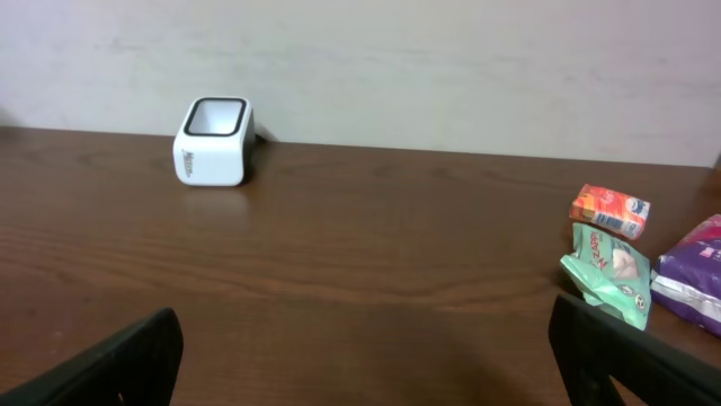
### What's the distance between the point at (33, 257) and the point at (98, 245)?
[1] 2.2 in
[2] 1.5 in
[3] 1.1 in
[1]

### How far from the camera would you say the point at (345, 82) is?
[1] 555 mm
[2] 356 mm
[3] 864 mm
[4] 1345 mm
[1]

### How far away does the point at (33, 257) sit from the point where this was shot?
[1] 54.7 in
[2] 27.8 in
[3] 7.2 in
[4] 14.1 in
[4]

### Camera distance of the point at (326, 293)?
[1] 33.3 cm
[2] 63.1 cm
[1]

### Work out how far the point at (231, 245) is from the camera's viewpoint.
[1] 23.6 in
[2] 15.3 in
[2]

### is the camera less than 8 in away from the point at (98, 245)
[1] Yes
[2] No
[2]

